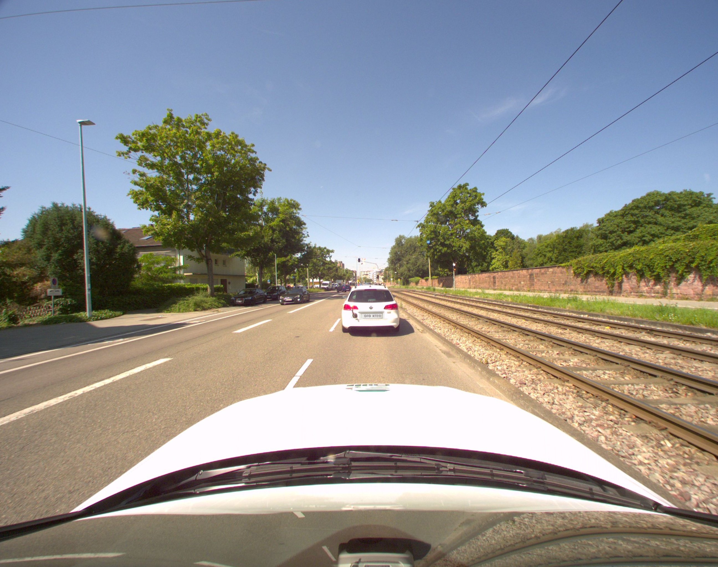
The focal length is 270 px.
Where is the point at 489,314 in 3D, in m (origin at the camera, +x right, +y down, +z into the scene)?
(5.65, 1.45, 12.15)

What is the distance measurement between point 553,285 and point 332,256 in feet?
197

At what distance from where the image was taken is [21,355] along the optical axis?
7.34 meters

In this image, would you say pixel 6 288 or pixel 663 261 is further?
pixel 6 288

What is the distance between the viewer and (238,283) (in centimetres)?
4088

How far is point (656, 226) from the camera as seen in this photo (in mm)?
48975

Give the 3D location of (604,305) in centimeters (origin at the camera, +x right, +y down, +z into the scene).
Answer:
(925, 90, 1033)

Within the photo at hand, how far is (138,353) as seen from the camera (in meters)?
6.11

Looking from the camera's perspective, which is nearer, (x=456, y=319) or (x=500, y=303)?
(x=456, y=319)

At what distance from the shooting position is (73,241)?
49.8 ft

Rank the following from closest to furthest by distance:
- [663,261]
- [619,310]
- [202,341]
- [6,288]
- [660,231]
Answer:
1. [202,341]
2. [619,310]
3. [663,261]
4. [6,288]
5. [660,231]

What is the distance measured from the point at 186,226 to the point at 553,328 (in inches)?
856

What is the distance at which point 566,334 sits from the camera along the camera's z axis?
727 cm

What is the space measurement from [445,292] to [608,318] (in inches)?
799

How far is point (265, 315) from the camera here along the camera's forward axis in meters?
13.6

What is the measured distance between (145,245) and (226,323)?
28.0 meters

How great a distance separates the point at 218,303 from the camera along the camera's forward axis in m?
21.8

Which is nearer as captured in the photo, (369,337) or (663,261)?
(369,337)

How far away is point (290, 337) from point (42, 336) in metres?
10.3

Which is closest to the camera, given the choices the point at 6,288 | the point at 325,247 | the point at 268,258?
the point at 6,288

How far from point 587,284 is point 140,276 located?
33.5 m

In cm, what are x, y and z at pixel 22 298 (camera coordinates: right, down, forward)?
(-2135, 104, 1680)

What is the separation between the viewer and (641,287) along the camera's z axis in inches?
557
